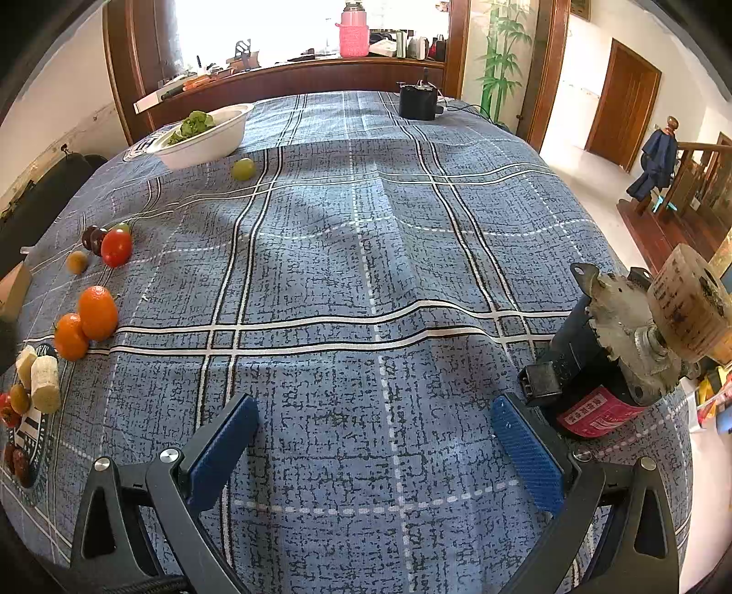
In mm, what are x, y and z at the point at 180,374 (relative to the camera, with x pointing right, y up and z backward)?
(-100, -31, -119)

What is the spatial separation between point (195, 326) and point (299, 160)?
0.199 m

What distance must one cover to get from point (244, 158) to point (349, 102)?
296 millimetres

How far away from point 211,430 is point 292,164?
0.836 ft

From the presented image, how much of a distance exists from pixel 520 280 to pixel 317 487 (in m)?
0.156

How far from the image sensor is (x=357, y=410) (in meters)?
0.112

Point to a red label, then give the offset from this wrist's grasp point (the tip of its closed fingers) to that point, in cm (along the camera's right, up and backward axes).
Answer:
(599,413), offset (8.6, -0.2, 5.1)

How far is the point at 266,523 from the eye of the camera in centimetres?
8.2

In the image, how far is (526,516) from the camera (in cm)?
7.9

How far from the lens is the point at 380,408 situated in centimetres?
11.3

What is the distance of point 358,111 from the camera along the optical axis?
36.5 cm

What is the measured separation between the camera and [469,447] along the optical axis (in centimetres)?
10.0

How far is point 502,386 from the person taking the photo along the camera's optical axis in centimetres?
11.3

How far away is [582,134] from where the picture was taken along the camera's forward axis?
2457 millimetres

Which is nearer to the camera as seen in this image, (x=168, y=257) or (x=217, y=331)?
(x=217, y=331)

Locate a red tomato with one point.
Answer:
(116, 246)

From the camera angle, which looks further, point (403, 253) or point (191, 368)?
point (403, 253)

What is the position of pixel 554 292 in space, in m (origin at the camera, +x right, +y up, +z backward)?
(0.114, 0.014, -0.151)

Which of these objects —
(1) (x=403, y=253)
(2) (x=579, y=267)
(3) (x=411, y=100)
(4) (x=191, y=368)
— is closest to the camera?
(2) (x=579, y=267)
